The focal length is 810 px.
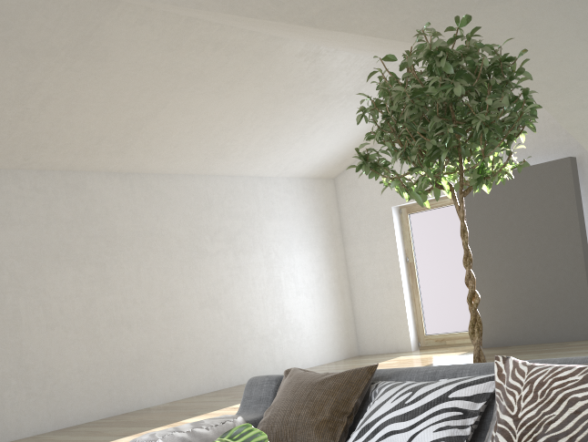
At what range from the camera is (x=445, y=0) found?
6.26 m

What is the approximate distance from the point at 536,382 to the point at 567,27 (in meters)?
4.76

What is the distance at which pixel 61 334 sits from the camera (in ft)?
28.5

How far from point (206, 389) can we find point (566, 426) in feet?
27.1

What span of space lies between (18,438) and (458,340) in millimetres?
6174

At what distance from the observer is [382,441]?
8.63 feet

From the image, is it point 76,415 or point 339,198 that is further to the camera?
point 339,198

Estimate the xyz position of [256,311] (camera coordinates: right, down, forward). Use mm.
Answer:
(-512, 1221, 10904)

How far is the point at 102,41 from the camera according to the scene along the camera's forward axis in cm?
743

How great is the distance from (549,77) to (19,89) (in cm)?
468

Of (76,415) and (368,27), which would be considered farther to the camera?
(76,415)

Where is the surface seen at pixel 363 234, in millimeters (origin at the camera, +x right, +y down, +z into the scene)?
(1060, 212, 12312)

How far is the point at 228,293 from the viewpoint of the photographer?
10587 millimetres

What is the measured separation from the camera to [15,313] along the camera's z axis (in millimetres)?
8338

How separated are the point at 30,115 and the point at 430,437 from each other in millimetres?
6401

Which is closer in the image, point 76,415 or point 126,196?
point 76,415

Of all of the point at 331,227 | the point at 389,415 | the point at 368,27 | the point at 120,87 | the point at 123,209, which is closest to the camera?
the point at 389,415

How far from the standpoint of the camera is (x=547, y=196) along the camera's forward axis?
10030 mm

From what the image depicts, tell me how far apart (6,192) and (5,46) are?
2036 mm

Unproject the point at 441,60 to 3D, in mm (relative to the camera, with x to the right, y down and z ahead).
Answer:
(536, -575, 2990)

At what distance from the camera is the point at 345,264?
493 inches

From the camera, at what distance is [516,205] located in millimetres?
10303

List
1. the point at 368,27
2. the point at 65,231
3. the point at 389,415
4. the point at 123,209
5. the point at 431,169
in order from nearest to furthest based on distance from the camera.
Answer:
the point at 389,415
the point at 431,169
the point at 368,27
the point at 65,231
the point at 123,209
